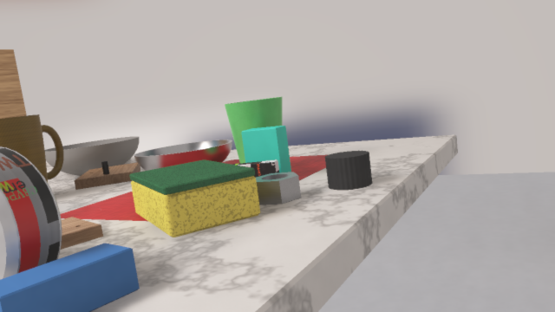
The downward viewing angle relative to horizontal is 7 deg.
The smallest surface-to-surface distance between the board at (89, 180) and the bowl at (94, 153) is 18 mm.
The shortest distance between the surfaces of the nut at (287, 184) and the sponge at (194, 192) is 14 mm.
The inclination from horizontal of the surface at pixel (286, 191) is 90 deg.
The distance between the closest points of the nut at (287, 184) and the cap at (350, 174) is 32 mm.
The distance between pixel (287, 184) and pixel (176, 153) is 222 mm.
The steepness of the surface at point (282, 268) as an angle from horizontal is 0 deg.
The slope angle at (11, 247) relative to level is 83 deg.
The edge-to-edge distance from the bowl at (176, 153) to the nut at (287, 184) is 173 mm.
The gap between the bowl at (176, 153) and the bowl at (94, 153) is 122 mm.
